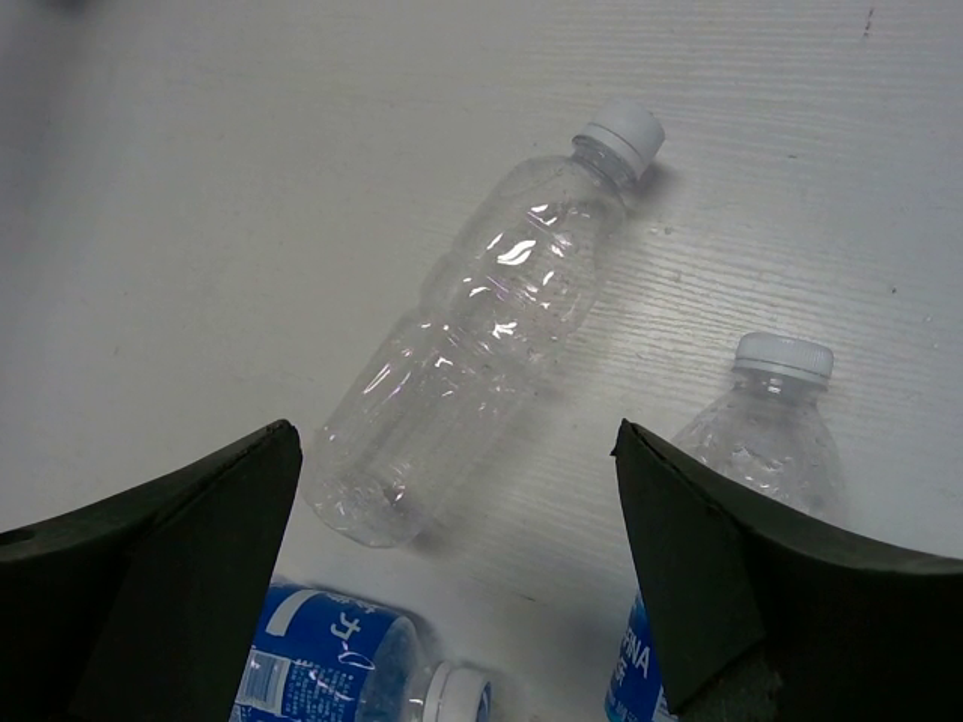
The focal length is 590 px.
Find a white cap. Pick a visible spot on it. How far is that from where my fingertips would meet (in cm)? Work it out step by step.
Where the fingertips would meet: pixel (457, 435), depth ≈ 14.9 cm
White cap: pixel (623, 127), depth ≈ 23.3 cm
Forward = object depth - fingertip depth = 23.3 - 14.9 = 8.4 cm
Right of the fingertips ≈ 6.2 cm
Down from the fingertips ≈ -11.3 cm
Distance = sqrt(forward^2 + right^2 + down^2) = sqrt(8.4^2 + 6.2^2 + (-11.3)^2) = 15.4 cm
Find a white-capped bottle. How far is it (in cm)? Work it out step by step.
Position in the image: (513, 286)
Edge pixels: (336, 528), (643, 110)
Apparent span = sqrt((643 - 336)^2 + (528 - 110)^2) = 519 px
Physical span ≈ 20.9 cm
Distance from the camera = focal length * physical span / apparent span = 590 * 20.9 / 519 = 23.8 cm
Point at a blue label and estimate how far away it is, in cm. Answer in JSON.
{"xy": [316, 646], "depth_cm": 24.4}
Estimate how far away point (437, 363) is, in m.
0.24
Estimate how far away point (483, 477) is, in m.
0.28
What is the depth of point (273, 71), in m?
0.35
